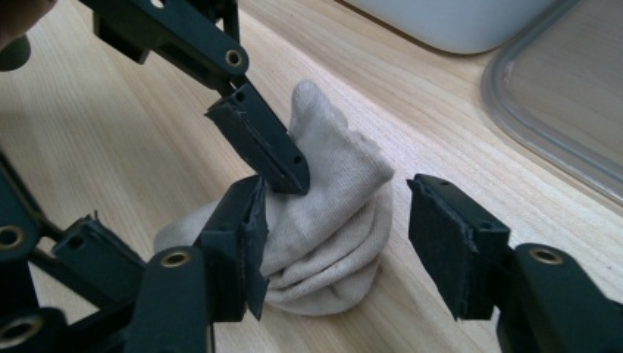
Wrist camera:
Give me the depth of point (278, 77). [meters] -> I'd say 0.183 m.
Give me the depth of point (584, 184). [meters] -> I'd say 0.127 m.
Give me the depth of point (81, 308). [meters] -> I'd say 0.135 m.
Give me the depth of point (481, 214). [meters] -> I'd say 0.069 m.
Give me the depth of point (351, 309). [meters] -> I'd say 0.118 m.
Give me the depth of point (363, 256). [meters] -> I'd say 0.090 m.
